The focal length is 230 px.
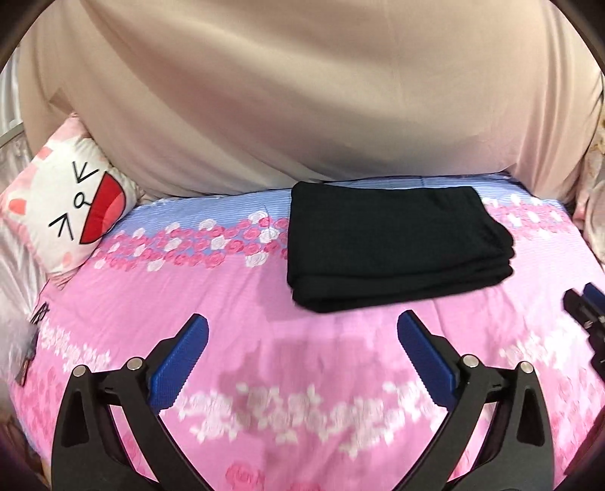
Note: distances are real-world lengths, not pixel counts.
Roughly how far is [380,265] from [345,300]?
5.4 cm

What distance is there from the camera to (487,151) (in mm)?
309

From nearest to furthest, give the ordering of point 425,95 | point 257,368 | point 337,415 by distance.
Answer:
point 337,415, point 257,368, point 425,95

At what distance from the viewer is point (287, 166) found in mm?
410

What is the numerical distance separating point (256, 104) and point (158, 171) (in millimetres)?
293

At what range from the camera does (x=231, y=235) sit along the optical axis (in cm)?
38.6

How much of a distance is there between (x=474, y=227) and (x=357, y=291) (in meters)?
0.195

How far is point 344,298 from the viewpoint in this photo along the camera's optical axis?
244 millimetres

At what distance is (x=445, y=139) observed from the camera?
0.300 metres

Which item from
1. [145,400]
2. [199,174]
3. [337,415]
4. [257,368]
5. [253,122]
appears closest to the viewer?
[145,400]

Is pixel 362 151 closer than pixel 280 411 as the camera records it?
No

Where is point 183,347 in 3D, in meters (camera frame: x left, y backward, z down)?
(0.049, -0.082, 0.043)

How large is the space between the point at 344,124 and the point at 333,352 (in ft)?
0.981

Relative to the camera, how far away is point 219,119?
0.322m

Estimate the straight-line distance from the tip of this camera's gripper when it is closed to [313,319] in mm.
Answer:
128

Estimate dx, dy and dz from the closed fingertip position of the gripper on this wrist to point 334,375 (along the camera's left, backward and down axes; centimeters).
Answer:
(-3.2, -6.7, 9.0)

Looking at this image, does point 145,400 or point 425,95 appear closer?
point 145,400

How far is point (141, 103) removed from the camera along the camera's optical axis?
0.293m

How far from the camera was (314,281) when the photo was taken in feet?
0.750

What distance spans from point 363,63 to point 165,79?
30.1 cm

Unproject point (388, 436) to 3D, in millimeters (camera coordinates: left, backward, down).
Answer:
(-76, -142, 167)

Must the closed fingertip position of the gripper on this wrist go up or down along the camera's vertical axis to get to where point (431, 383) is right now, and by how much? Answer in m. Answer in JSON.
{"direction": "down", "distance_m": 0.020}

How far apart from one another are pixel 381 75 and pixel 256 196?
0.328 meters

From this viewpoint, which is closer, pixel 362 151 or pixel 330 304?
pixel 330 304

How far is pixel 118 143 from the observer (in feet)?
1.199

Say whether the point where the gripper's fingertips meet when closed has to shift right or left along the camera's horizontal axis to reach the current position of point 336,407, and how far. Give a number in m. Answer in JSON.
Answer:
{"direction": "right", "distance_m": 0.032}

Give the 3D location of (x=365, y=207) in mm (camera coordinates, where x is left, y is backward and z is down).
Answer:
(-91, -319, -54)
